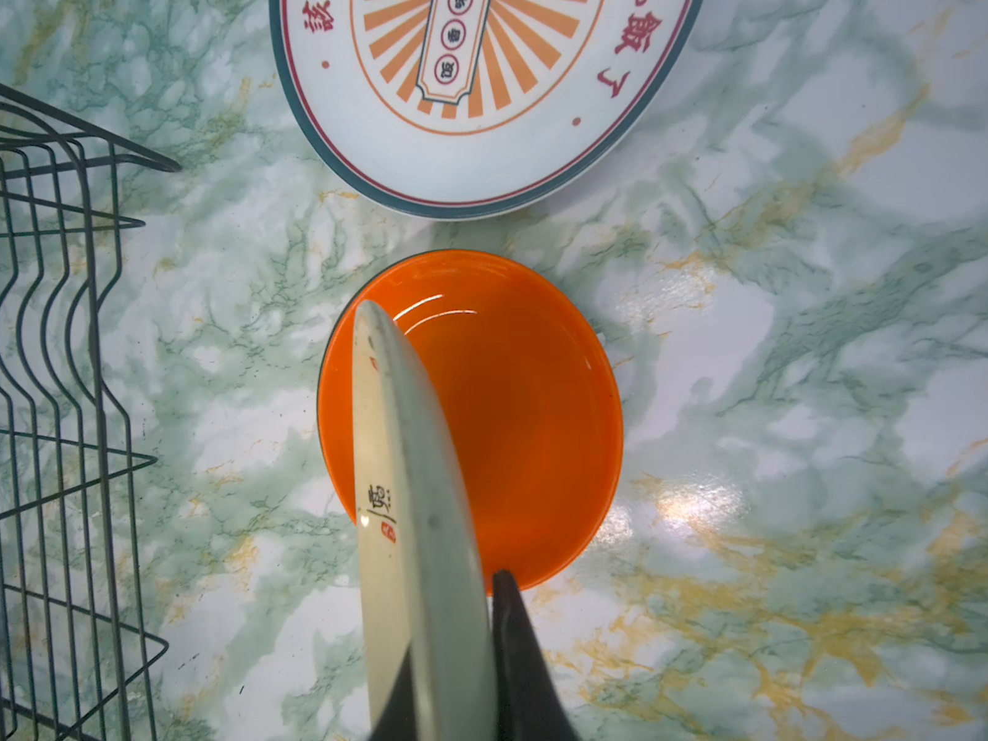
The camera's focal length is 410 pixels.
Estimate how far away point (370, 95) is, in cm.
18.8
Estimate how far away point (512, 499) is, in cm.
19.9
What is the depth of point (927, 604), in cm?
17.2
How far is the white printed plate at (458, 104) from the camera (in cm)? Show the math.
True span ≈ 14.8 cm
Edges: (292, 109), (643, 109)
Span in the image = 643 − 292 = 351 px
Distance = focal length × true span ÷ span in the image = 410 × 14.8 ÷ 351 = 17.3 cm
